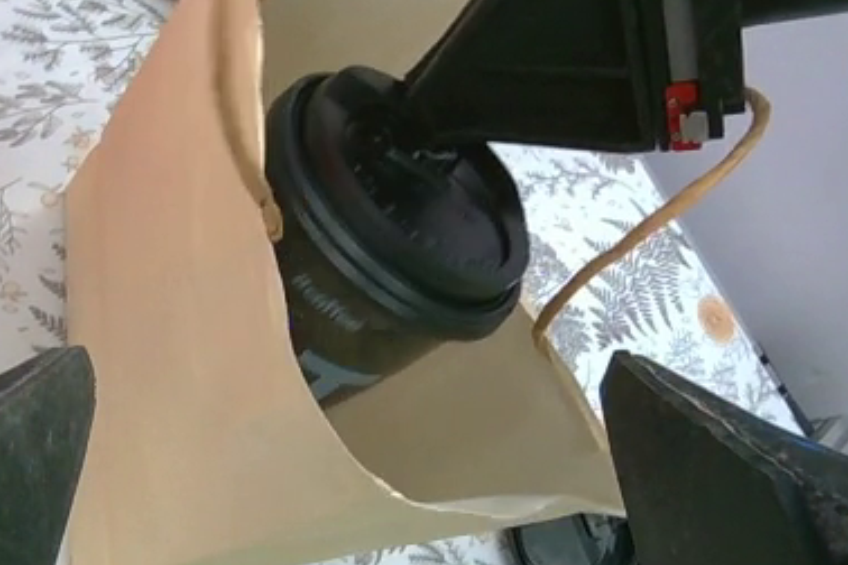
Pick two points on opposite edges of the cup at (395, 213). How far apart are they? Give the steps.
Physical span ≈ 8.8 cm
Edges: (367, 68), (424, 354)
Span in the image = √((424 - 367)² + (354 - 68)²) = 292 px
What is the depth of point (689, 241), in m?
0.78
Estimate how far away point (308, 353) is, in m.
0.25
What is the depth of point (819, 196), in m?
0.69
